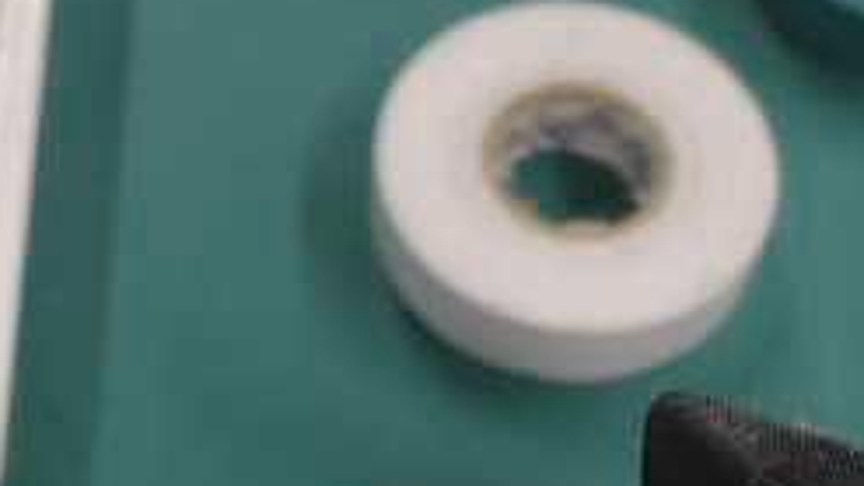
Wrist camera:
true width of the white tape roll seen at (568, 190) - 7.5 centimetres.
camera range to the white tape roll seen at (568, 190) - 43.9 centimetres.
